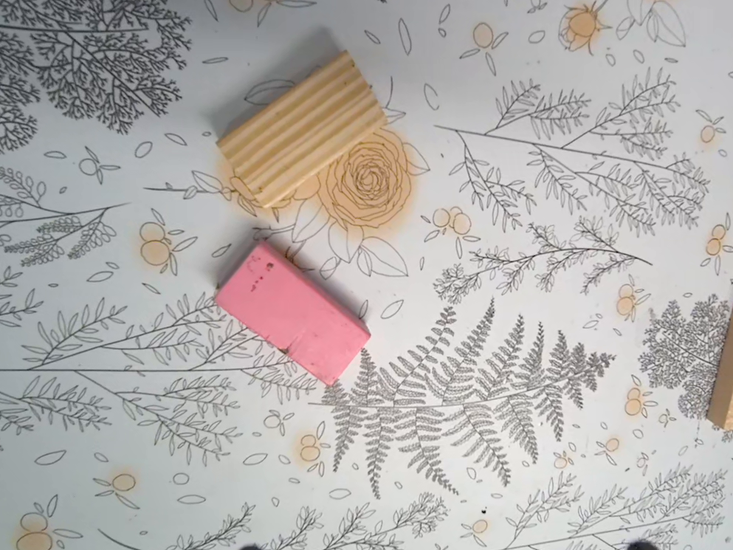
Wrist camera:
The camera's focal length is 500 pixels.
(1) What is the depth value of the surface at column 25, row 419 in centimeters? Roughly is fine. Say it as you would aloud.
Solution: Twenty-two centimetres
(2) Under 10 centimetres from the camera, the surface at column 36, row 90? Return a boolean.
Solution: False
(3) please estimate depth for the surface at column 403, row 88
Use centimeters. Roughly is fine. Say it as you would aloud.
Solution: Twenty-one centimetres
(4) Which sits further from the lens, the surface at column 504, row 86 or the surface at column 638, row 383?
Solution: The surface at column 638, row 383
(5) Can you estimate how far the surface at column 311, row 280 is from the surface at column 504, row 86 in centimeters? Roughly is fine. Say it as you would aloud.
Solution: Twelve centimetres
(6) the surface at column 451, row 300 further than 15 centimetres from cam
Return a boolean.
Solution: True
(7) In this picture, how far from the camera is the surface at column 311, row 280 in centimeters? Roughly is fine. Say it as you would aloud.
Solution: Twenty-three centimetres
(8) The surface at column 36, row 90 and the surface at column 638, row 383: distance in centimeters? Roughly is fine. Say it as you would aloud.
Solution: Thirty centimetres
